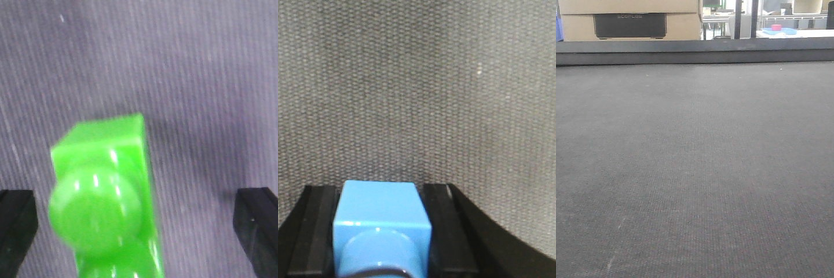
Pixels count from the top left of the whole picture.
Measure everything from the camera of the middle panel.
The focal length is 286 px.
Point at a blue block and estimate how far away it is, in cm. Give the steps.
Position in the image: (379, 211)
Edges: (332, 228), (431, 228)
Apparent size = 431 - 332 = 99 px
Physical size ~ 2.9 cm
Depth = focal length * physical size / apparent size = 286 * 2.9 / 99 = 8.4 cm
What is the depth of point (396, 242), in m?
0.080
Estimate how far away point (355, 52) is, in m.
0.119
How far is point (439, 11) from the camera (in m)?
0.115
